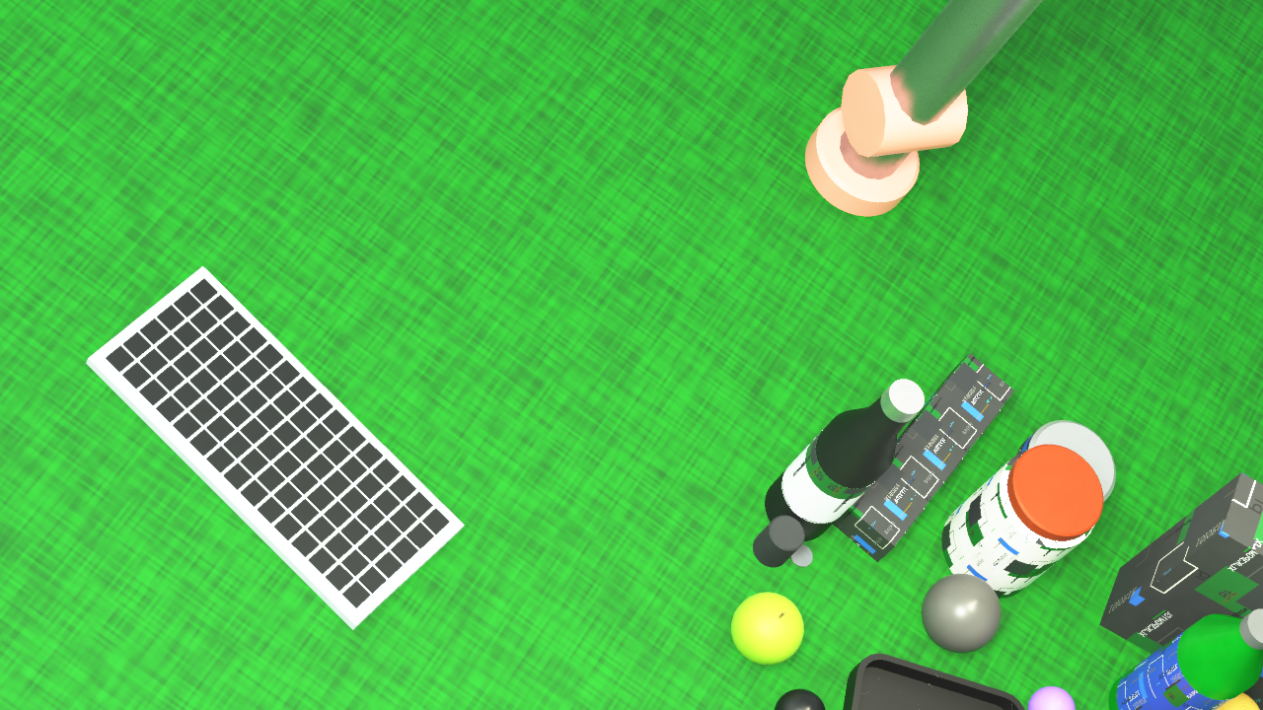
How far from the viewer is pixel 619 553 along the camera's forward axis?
2420mm

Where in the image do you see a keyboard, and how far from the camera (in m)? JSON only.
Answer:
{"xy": [275, 446], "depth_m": 2.341}

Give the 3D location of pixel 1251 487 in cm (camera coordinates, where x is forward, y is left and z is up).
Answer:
(238.8, -50.4, -10.8)

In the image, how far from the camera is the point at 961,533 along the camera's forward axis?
8.147ft

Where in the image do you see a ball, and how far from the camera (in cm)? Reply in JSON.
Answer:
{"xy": [961, 612], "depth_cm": 242.9}

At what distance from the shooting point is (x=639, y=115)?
8.581ft

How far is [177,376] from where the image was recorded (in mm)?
2340

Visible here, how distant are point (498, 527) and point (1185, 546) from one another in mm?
567

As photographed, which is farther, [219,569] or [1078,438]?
[1078,438]

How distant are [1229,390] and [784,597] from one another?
54.4 centimetres

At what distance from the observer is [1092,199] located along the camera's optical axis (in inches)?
107.96

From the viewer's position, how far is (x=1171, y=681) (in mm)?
2417

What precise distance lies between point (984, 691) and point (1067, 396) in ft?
1.049

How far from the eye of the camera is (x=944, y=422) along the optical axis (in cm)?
253.4

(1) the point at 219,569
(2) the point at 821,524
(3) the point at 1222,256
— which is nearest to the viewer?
(1) the point at 219,569

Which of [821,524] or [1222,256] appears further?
[1222,256]

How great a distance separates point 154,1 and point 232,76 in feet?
0.307

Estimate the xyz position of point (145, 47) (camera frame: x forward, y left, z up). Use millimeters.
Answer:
(2480, 410, 259)

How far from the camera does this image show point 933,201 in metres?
2.681
